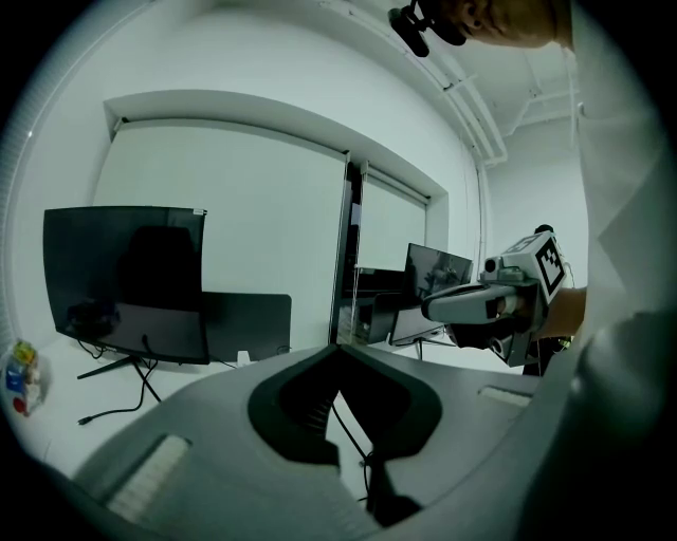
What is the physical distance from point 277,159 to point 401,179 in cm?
84.1

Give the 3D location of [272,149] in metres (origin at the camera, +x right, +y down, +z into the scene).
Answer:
(-0.301, -0.555, 0.608)

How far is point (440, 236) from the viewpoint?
1.137 meters

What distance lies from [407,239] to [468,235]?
0.814 metres

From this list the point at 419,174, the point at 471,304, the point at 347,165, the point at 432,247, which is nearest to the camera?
the point at 471,304

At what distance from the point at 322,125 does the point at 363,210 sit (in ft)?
1.693

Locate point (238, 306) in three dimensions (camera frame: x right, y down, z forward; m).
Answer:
(-0.301, 0.117, 0.434)

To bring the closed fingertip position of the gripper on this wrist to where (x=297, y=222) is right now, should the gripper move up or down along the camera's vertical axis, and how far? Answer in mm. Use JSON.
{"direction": "up", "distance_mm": 267}

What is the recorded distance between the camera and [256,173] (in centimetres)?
59.2

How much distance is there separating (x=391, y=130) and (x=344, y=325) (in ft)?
4.080

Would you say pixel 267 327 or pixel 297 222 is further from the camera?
pixel 297 222

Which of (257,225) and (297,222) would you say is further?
(297,222)

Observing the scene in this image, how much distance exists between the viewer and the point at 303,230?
0.722 m

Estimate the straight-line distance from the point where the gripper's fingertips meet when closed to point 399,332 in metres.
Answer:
0.509

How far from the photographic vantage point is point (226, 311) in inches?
16.47

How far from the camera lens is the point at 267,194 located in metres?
0.626

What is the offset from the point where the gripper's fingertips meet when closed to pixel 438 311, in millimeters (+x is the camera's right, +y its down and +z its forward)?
(99, -8, 40)

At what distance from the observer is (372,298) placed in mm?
1075

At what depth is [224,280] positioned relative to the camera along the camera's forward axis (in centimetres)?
57.4

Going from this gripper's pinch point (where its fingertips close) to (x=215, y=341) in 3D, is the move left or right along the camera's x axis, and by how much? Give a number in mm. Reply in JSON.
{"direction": "left", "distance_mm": 393}

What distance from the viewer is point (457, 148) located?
124.6 centimetres

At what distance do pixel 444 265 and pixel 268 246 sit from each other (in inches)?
29.79

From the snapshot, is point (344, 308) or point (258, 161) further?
point (344, 308)

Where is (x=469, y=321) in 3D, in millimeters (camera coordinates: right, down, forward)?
(135, 54, 131)

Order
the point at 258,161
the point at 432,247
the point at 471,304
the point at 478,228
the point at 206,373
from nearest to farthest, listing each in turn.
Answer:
the point at 471,304
the point at 206,373
the point at 258,161
the point at 432,247
the point at 478,228

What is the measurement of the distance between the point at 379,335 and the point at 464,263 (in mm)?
569

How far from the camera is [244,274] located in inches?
24.10
